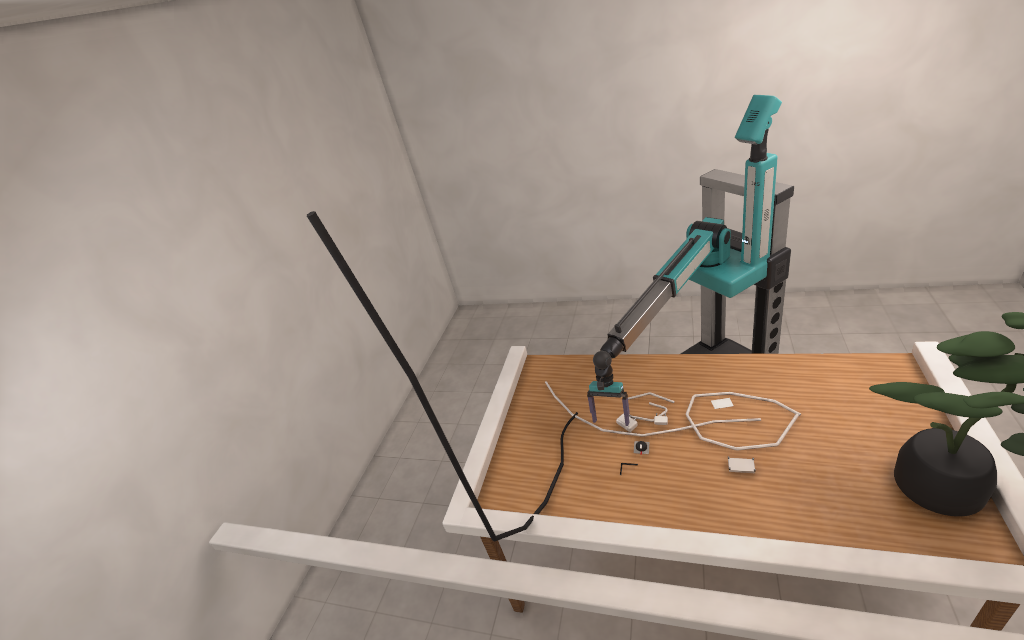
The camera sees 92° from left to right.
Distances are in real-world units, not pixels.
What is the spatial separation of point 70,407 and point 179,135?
1.132 metres

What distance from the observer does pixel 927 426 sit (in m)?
1.765

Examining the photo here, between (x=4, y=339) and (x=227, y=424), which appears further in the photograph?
(x=227, y=424)

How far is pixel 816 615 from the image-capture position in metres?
1.399

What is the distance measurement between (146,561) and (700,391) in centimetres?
228.3

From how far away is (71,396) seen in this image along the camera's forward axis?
1684mm

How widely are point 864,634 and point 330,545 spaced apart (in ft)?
5.748

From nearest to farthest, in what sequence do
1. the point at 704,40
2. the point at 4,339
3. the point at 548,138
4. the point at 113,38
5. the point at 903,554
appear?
the point at 903,554 < the point at 4,339 < the point at 113,38 < the point at 704,40 < the point at 548,138

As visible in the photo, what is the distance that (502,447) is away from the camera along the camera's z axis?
211.9cm

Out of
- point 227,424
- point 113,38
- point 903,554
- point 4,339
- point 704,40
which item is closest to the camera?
point 903,554

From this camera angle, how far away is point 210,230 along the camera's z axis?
2195mm

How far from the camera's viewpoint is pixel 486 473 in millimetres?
2027

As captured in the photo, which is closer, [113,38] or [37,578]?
[37,578]

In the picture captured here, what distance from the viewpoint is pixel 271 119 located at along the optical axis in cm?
253.9

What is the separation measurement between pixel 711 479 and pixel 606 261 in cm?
236.3

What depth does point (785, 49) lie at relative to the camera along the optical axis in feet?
9.225

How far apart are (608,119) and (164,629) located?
11.384 ft

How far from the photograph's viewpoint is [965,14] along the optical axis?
2539 millimetres

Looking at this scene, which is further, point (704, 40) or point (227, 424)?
point (704, 40)

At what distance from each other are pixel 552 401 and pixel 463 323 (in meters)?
2.153

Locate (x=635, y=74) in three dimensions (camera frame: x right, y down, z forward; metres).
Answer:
(0.758, -1.508, 3.075)

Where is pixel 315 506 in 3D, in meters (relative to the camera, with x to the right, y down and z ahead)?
(-1.083, 1.028, 2.760)

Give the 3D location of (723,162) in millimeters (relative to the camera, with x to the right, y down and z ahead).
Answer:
(1375, -1024, 3256)
